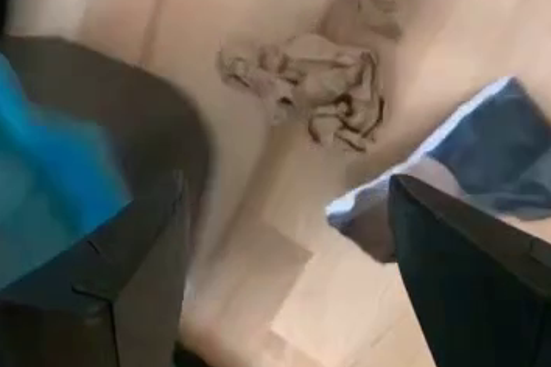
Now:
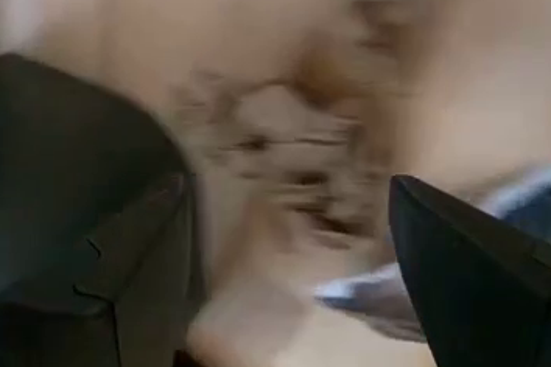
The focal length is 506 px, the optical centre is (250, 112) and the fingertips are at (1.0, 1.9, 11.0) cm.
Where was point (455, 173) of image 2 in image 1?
[431, 97]
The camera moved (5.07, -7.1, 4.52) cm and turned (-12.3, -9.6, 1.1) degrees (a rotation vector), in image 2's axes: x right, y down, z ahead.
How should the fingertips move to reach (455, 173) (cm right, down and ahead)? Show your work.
Same point in image 1: (431, 97)
Lens distortion: small
Without the rotation = (431, 97) rotated by (12.3, 9.6, -1.1) degrees = (541, -25)
Parallax in y = -25 - 173 = -198 px
Pixels from centre = -25 - 112 = -137 px
Depth = (focal length * move down - pixels from centre * move ahead) / parallax = (506 * (-7.1) - (-137) * 4.52) / (-198) = (-3592.6 - (-619.24)) / (-198) = -2973.36 / (-198) = 15.0 cm
Right of the camera = (x - centre x) * depth / focal length = (455 - 250) * 15.0 / 506 = 6.1 cm
Down from the camera = (y - centre y) * depth / focal length = (173 - 112) * 15.0 / 506 = 1.8 cm
From the fingertips = (right, down, depth) - fingertips = (6.1, 1.8, 15.0) - (1.0, 1.9, 11.0) = (5.1, -0.1, 4.0) cm
Is that point where the fingertips would close? no
